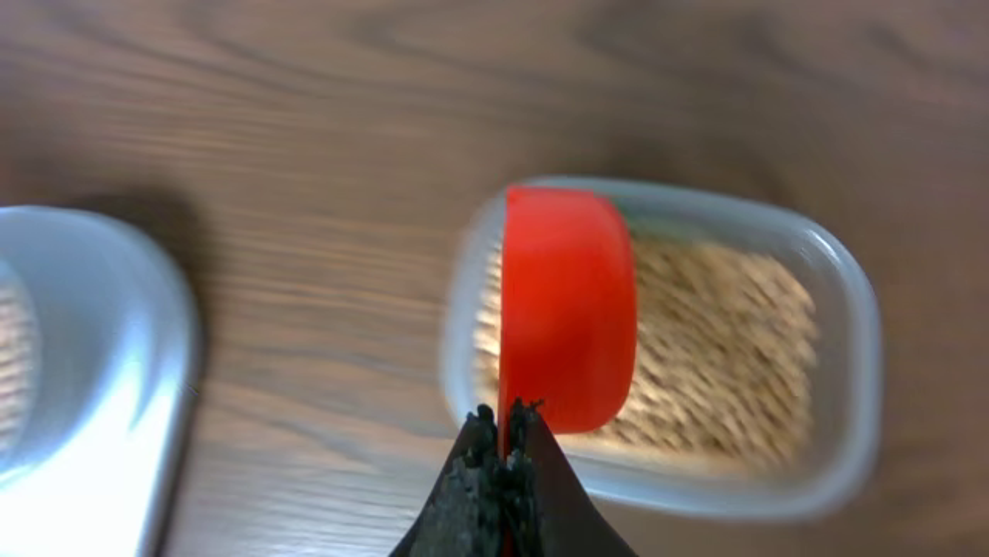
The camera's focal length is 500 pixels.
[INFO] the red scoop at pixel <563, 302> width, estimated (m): 0.030
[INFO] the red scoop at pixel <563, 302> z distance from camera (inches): 4.2
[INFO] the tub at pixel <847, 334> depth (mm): 196
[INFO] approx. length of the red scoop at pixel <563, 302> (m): 0.057
